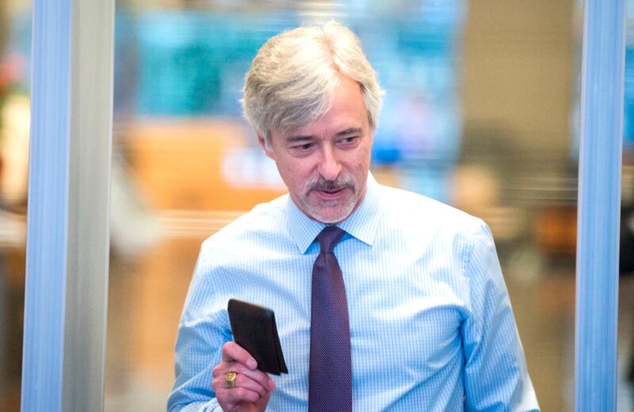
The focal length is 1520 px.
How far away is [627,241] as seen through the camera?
449 centimetres

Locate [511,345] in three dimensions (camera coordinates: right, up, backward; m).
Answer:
(0.47, -0.33, -3.63)

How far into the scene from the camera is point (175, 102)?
4.77 meters

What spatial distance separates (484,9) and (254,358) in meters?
1.87

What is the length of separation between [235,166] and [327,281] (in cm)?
123

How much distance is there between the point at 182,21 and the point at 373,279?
1394 mm

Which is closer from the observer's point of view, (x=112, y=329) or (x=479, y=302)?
(x=479, y=302)

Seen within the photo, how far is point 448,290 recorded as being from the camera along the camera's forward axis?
11.9ft

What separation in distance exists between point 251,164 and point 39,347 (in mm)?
866

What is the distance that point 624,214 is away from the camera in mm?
4504

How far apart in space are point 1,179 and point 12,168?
5 cm

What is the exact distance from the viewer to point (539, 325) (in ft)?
15.3

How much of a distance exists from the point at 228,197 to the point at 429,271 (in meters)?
1.23

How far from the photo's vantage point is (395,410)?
3.55 metres

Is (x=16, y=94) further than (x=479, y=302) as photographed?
Yes

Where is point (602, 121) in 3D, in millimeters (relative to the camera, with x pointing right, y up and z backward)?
(823, 244, -4375)

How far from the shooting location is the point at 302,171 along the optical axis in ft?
11.7

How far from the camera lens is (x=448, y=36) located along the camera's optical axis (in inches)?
182

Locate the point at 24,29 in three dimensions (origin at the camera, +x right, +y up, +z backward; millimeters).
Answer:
(-913, 548, -4734)

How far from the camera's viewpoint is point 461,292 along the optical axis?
3623 millimetres

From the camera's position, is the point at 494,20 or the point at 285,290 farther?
the point at 494,20
